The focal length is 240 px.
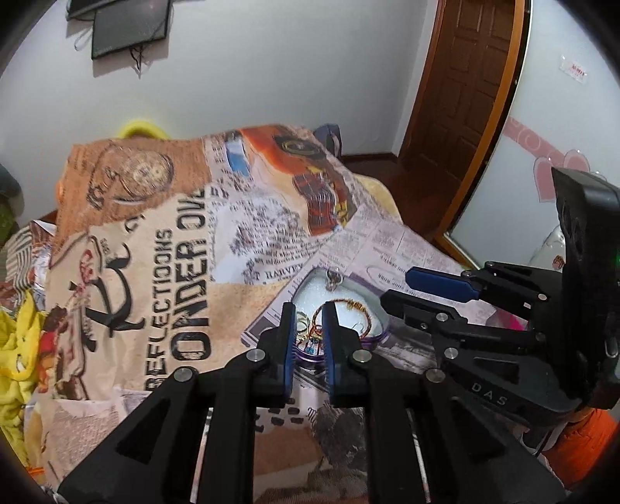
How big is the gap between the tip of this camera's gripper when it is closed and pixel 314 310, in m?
0.102

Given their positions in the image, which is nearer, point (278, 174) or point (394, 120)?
point (278, 174)

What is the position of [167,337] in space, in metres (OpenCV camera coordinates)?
(-0.135, 0.083, 0.185)

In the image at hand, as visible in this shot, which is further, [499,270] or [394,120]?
[394,120]

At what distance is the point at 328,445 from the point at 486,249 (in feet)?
4.160

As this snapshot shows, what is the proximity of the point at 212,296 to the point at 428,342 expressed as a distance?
23.1cm

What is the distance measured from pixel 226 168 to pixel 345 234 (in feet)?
1.234

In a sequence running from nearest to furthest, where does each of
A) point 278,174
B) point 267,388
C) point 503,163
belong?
1. point 267,388
2. point 278,174
3. point 503,163

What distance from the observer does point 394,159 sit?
2089mm

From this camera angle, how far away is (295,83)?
3.908 ft

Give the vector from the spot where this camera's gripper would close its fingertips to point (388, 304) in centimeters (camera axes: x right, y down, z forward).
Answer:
(5.4, 0.3, 2.2)

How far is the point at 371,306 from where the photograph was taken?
0.769 ft

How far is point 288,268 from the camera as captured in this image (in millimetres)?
286

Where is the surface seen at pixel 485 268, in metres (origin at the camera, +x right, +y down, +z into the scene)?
(0.137, 0.015, 0.149)

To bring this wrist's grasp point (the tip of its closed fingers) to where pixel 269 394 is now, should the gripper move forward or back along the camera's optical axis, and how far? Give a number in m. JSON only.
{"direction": "back", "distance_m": 0.064}

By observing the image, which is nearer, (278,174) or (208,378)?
(208,378)

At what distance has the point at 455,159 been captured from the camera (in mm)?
1521

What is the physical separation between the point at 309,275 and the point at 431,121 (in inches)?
78.19

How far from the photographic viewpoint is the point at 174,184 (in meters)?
0.426

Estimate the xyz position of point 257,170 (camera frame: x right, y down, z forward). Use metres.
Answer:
(-0.121, -0.181, 0.515)

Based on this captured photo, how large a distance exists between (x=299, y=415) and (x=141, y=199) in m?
0.451

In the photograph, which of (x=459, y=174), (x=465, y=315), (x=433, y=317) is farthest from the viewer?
(x=459, y=174)

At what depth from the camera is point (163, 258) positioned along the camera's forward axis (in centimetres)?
24.9

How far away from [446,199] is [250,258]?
1.918m

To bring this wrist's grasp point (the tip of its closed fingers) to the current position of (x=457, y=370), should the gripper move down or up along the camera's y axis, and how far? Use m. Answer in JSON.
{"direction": "down", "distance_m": 0.018}

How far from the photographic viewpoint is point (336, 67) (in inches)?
47.81

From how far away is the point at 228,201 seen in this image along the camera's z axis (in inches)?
13.16
